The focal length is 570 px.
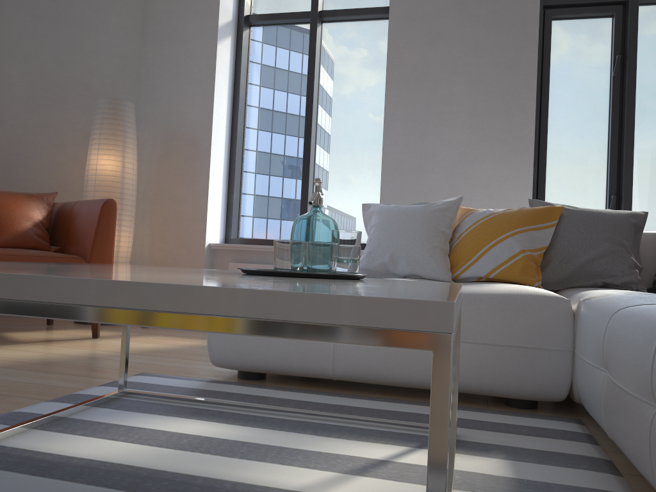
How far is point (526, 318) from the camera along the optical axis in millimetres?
1946

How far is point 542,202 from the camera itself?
109 inches

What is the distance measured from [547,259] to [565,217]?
0.23 metres

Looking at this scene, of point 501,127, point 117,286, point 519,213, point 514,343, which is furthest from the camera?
point 501,127

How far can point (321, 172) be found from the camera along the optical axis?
4.54 metres

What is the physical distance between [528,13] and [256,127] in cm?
221

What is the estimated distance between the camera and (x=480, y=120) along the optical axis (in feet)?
12.5

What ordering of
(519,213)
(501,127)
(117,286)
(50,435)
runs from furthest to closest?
(501,127), (519,213), (50,435), (117,286)

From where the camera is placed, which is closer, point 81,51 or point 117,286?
point 117,286

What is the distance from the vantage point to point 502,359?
1.96 metres

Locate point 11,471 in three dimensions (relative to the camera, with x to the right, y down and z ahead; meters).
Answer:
(-0.66, 0.47, 1.19)

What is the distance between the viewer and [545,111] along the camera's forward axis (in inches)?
162

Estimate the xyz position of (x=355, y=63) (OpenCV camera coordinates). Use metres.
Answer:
(0.22, -1.45, 4.52)

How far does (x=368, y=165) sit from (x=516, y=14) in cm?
147

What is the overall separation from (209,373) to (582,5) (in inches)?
145

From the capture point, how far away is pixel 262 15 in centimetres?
466

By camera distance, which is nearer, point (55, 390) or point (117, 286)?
point (117, 286)

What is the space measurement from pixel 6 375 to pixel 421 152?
2789mm

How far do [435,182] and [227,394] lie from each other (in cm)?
238

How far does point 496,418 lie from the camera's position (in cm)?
184

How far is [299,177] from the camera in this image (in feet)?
15.0

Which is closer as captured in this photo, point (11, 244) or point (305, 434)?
point (305, 434)

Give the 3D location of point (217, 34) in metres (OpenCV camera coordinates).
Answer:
(-0.84, -1.61, 4.31)
